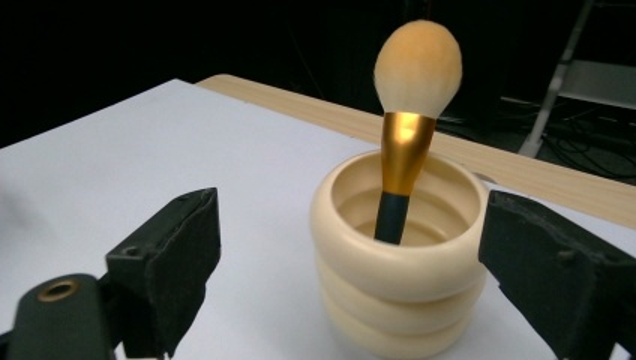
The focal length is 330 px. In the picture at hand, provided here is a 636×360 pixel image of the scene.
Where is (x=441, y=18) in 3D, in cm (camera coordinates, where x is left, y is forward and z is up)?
(-57.9, 151.3, 75.2)

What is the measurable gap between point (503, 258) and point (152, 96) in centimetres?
59.9

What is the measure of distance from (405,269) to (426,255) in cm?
1.1

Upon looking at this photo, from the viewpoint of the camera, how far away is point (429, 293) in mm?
153

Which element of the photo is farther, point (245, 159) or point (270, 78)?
point (270, 78)

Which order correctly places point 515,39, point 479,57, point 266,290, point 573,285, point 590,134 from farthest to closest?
point 590,134 → point 479,57 → point 515,39 → point 266,290 → point 573,285

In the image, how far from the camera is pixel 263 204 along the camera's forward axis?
0.32 m

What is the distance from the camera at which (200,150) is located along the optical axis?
41.0 centimetres

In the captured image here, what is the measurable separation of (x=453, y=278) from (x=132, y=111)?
0.53 meters

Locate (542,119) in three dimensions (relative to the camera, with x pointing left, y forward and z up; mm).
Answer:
(-968, 1394, 261)

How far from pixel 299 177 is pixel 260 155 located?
0.226 feet

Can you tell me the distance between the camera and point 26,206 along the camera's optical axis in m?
0.35

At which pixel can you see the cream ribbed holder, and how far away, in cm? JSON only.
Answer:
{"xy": [398, 276], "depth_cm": 15.0}

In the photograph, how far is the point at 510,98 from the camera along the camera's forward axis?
1703mm

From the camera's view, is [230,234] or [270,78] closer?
[230,234]

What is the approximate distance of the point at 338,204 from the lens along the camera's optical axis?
8.14 inches

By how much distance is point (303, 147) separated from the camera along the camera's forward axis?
1.296 feet

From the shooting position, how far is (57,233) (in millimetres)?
316
